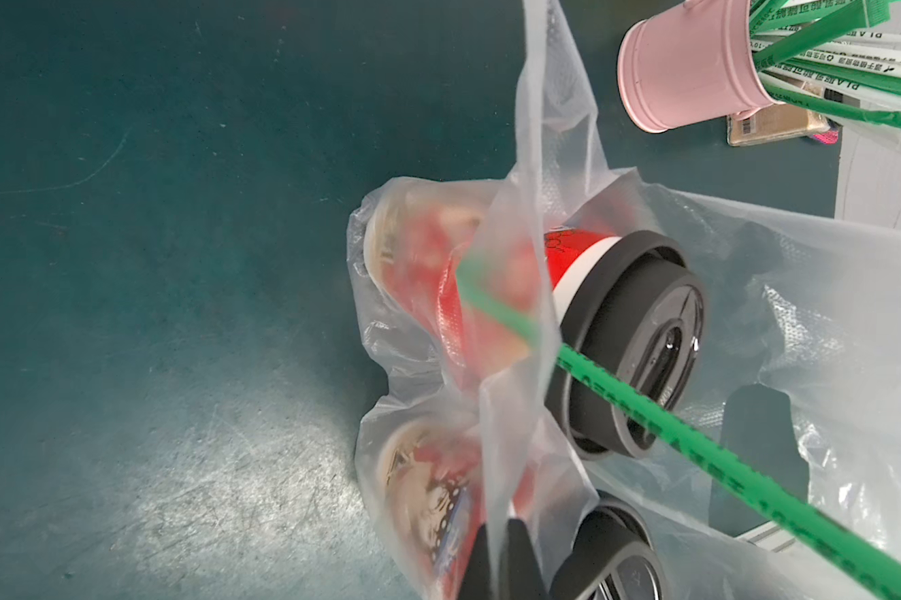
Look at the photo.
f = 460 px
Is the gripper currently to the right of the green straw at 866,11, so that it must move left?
No
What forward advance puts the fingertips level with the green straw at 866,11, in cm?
About 26.1 cm, forward only.
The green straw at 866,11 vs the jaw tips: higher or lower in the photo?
In the photo, the green straw at 866,11 appears higher than the jaw tips.
